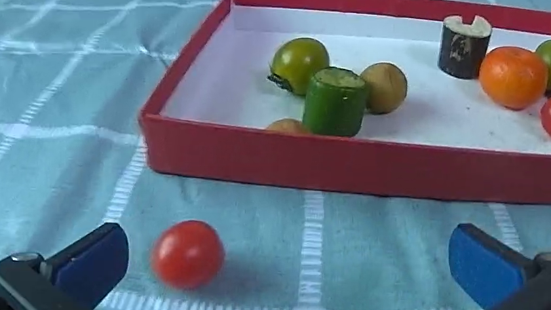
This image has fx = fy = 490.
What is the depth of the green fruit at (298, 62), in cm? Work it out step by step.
Real size ≈ 3.6 cm
Endpoints: (279, 86), (317, 40)
Size in the image = sqrt((317 - 279)^2 + (86 - 40)^2) = 60 px
Distance from the camera = focal length * real size / size in the image = 490 * 3.6 / 60 = 29.4 cm
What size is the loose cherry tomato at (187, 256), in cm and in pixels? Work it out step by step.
Real size ≈ 2.6 cm
Endpoints: (172, 226), (202, 286)
Size in the image = sqrt((202 - 172)^2 + (286 - 226)^2) = 67 px
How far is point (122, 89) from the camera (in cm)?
30.9
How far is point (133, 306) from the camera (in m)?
0.17
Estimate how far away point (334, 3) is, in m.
0.38
